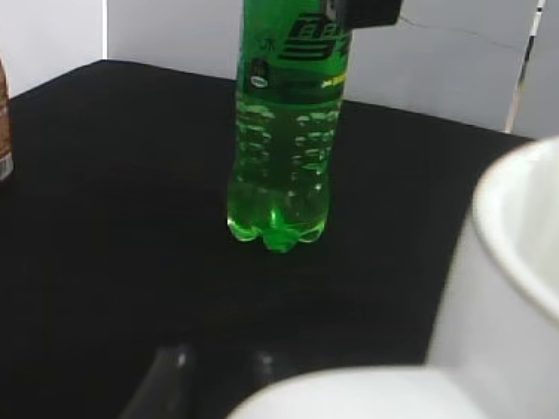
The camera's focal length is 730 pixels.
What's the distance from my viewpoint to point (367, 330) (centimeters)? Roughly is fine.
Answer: 38 cm
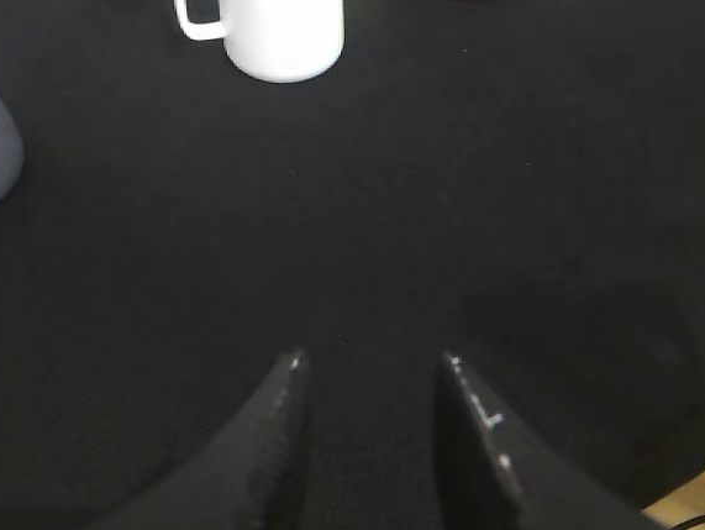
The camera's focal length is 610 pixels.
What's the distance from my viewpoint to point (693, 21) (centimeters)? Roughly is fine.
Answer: 48 cm
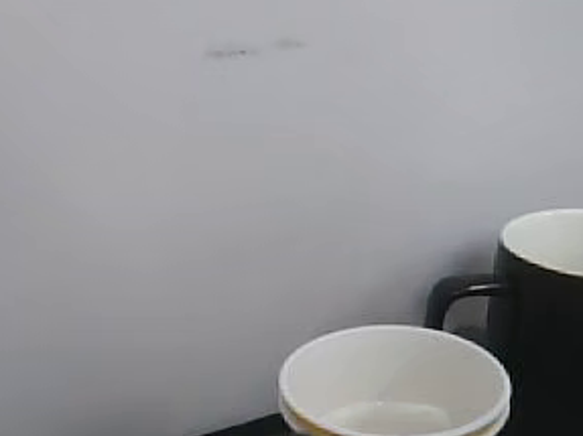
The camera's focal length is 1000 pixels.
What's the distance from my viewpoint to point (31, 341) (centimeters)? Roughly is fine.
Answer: 38 cm
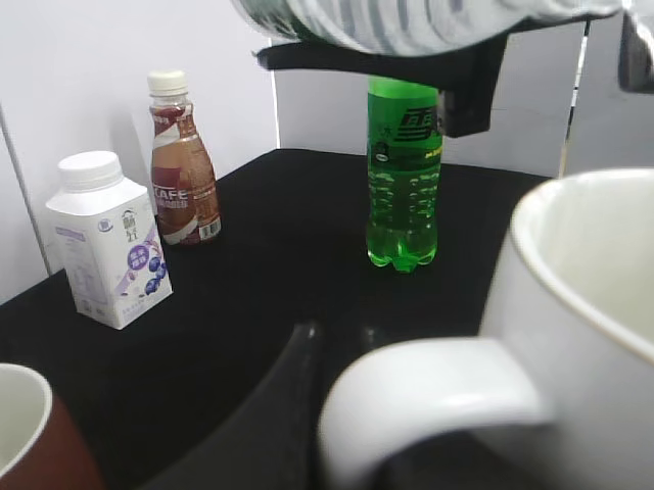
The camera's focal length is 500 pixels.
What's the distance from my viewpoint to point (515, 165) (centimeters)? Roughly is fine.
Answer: 65 cm
